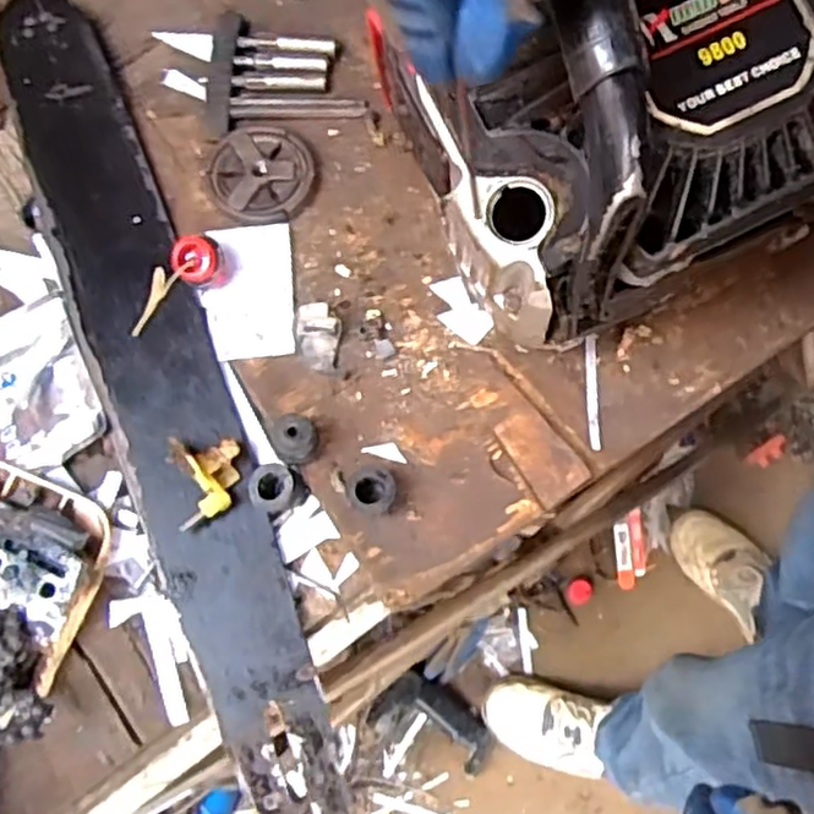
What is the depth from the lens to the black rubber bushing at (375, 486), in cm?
42.9
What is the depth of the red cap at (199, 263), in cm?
46.4
